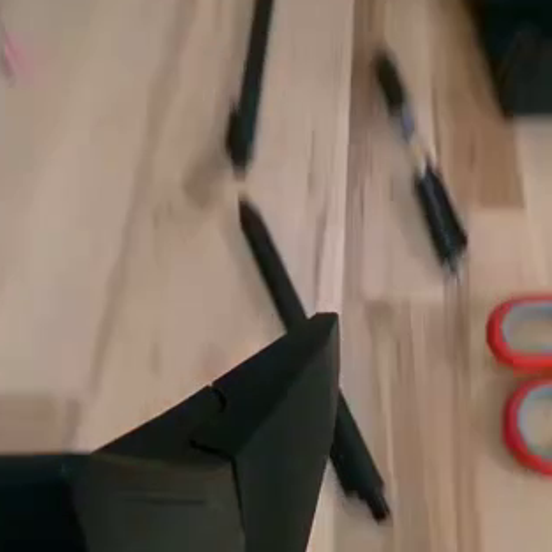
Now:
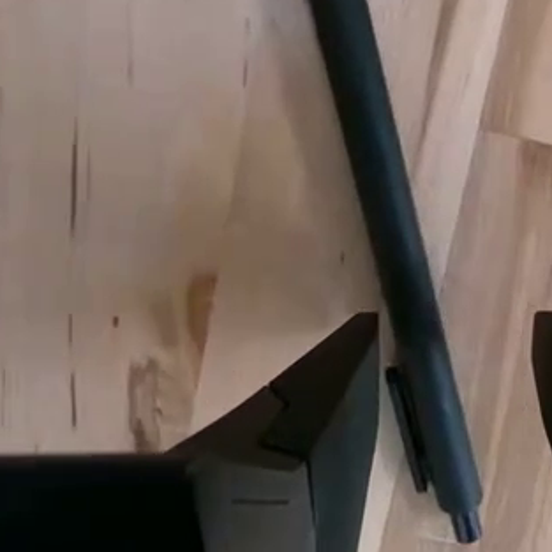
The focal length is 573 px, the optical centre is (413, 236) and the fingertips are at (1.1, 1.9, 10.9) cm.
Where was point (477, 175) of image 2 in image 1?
[346, 323]
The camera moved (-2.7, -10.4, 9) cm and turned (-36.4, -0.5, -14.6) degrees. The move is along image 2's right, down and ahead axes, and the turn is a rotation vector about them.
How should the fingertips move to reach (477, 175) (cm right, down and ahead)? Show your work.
Same point in image 1: (346, 323)
Lens distortion: small
Without the rotation = (346, 323) rotated by (36.4, 0.5, 14.6) degrees = (372, -84)
Shift in y = -84 - 175 = -259 px
Pixels from centre = -84 - 236 = -320 px
Depth = (focal length · move down - pixels from centre · move ahead) / shift = (573 · (-10.4) - (-320) · 9) / (-259) = (-5959.2 - (-2880)) / (-259) = -3079.2 / (-259) = 11.9 cm
Right of the camera = (x - centre x) · depth / focal length = (477 - 413) · 11.9 / 573 = 1.3 cm
Down from the camera = (y - centre y) · depth / focal length = (175 - 236) · 11.9 / 573 = -1.3 cm
Offset = (right, down, depth) - fingertips = (1.3, -1.3, 11.9) - (1.1, 1.9, 10.9) = (0.2, -3.2, 1.0) cm
If I closed now, would that point be between the fingertips? no
